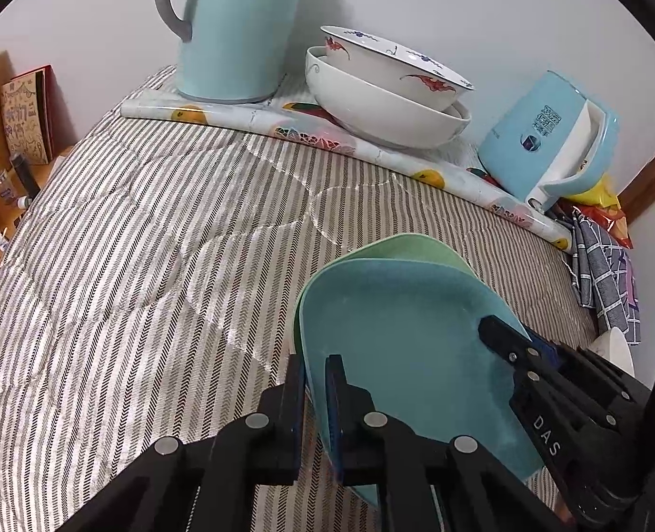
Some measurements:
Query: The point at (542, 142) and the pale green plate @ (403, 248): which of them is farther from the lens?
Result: the point at (542, 142)
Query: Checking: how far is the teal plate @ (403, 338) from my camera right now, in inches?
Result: about 6.3 inches
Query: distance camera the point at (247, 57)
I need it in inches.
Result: about 9.4 inches
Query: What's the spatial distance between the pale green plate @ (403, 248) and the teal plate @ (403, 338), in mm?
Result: about 59 millimeters
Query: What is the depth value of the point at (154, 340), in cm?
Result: about 14.3 centimeters
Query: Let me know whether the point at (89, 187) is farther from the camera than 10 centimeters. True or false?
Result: true
